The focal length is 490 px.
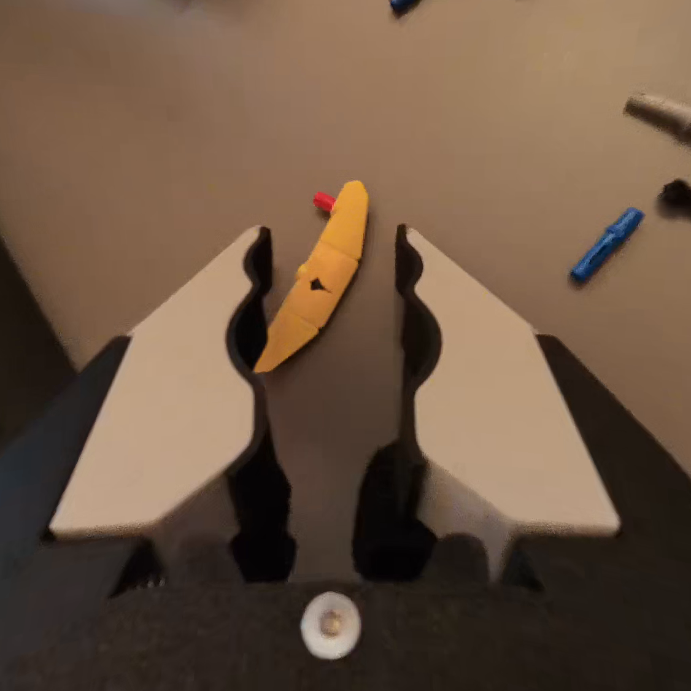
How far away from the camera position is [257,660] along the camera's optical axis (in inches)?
2.02

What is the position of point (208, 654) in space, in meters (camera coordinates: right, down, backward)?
(-0.013, 0.029, -0.052)

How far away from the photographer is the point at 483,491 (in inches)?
2.73

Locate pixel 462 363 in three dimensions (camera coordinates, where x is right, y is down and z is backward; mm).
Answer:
(21, 2, -89)

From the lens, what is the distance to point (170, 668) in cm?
5.1

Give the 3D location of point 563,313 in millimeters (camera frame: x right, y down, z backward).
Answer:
(62, -11, -141)

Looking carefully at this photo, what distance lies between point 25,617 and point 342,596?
0.04 metres

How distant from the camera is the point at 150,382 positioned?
0.278 feet

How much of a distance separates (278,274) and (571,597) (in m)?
0.12

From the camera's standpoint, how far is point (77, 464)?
7.2 cm

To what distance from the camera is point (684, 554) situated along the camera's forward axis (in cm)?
6.4

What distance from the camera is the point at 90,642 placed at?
0.172 ft

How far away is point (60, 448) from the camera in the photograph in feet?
0.24

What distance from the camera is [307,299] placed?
15.3cm
